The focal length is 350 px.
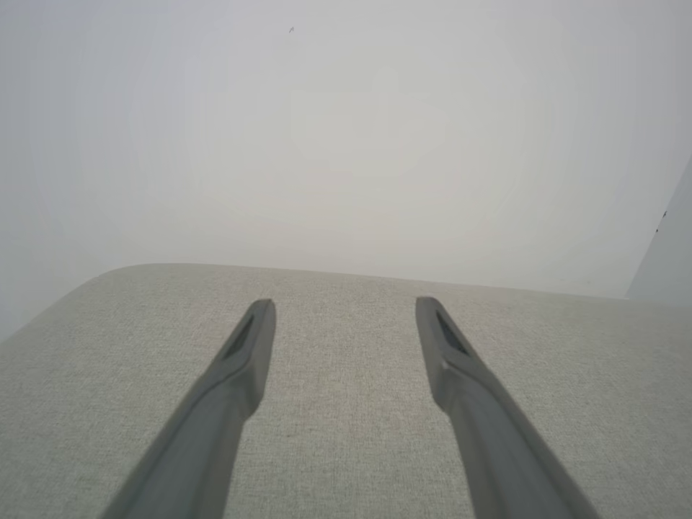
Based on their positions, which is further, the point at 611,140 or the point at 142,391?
the point at 611,140

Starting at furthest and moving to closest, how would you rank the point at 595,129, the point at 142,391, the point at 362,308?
the point at 595,129 → the point at 362,308 → the point at 142,391

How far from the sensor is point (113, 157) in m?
0.63

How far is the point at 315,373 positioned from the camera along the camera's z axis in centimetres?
32.1

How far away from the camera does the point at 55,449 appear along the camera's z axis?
9.57 inches

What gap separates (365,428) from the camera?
27.3 cm

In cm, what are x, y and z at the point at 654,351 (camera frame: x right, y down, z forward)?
(35.9, 10.7, 39.5)

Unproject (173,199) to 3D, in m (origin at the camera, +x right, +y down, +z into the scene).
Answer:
(-0.326, -0.115, 0.667)

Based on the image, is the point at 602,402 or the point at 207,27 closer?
the point at 602,402

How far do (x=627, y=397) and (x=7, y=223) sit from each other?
3.368ft

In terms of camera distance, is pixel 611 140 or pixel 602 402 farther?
pixel 611 140

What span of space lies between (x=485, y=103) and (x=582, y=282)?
457mm

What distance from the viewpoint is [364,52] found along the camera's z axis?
54.7 centimetres

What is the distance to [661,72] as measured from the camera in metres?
0.58

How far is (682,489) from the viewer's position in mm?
245

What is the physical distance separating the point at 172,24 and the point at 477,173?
567mm

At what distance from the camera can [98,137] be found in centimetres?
61.4

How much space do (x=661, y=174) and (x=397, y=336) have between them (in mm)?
685

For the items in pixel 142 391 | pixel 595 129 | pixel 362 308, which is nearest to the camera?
pixel 142 391

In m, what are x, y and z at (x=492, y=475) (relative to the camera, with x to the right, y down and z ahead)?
(0.024, 0.036, 0.058)

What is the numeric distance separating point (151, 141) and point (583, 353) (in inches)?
28.38

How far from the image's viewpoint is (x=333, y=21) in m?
0.52

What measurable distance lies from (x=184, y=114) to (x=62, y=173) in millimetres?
271
